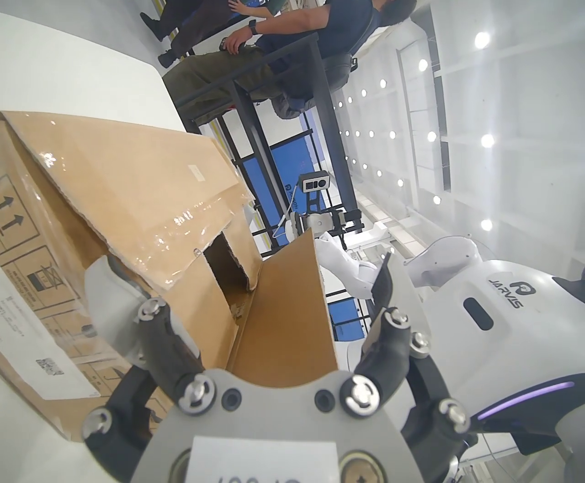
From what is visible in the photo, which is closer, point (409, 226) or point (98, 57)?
point (98, 57)

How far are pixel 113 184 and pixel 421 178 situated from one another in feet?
22.63

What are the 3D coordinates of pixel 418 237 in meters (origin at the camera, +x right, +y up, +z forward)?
(3.781, 0.205, 5.870)

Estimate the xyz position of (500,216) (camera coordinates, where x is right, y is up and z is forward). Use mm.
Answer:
(4387, 577, 4094)

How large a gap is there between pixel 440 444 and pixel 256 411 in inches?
2.09

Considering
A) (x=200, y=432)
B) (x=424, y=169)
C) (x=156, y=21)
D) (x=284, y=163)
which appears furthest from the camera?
(x=424, y=169)

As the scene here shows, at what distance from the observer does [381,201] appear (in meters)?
6.80

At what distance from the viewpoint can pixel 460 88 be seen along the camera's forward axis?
4.04 metres

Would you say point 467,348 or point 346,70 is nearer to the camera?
point 467,348

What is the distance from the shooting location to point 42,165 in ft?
0.29

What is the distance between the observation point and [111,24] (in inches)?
52.41

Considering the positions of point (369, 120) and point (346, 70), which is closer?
point (346, 70)

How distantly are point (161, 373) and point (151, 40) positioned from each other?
2744 mm

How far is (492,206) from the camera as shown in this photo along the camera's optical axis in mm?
4194

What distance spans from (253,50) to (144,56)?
119.6 centimetres

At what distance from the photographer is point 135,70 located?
46.2 cm

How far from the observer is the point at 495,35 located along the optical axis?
10.003 ft

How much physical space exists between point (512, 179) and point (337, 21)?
16.002 ft

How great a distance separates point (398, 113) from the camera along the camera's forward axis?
17.794 ft

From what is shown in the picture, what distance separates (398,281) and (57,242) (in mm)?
153

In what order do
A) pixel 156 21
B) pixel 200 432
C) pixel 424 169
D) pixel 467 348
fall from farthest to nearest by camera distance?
pixel 424 169 > pixel 156 21 > pixel 467 348 > pixel 200 432

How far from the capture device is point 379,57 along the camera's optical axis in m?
5.14

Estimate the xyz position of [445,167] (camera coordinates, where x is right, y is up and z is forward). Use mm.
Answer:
(3862, 1805, 4929)
